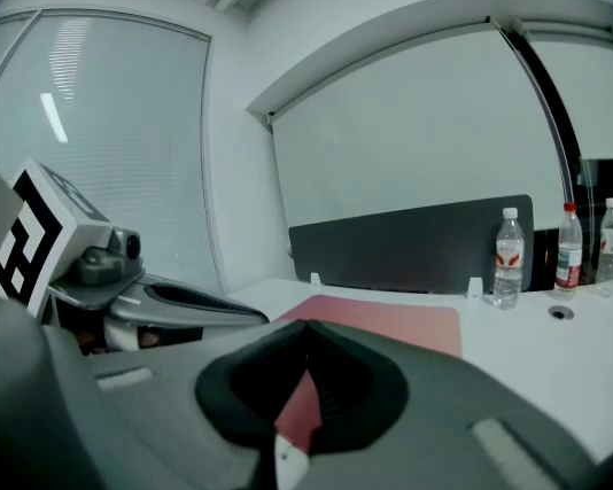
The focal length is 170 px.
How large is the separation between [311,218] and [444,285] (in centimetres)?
65.0

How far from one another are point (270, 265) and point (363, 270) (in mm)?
575

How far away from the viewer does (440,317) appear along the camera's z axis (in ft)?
1.069

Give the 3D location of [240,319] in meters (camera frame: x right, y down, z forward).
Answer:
(-0.044, 0.051, 0.110)

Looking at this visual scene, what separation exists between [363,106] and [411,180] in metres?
0.387

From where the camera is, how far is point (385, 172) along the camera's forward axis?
2.009ft

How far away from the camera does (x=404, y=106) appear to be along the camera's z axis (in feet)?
1.619

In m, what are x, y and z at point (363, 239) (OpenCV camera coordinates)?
(0.178, -0.017, 0.528)

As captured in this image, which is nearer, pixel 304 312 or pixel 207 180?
pixel 304 312

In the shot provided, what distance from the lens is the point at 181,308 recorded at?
0.090m

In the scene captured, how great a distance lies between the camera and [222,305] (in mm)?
126

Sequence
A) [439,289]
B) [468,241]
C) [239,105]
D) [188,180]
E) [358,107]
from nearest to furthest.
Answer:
[468,241] → [439,289] → [358,107] → [188,180] → [239,105]

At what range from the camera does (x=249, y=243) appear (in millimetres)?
876

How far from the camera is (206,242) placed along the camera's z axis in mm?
736

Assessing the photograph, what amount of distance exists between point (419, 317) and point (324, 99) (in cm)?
97.1

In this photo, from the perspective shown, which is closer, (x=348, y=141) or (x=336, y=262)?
(x=336, y=262)

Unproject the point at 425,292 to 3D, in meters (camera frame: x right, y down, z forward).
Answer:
(0.344, 0.142, 0.442)

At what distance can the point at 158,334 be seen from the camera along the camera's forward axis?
72mm

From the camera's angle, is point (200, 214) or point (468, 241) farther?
point (200, 214)

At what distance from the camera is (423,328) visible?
0.312m

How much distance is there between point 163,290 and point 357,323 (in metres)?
0.398

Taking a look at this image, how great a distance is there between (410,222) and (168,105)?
44.46 inches

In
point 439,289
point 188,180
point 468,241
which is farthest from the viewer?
point 188,180
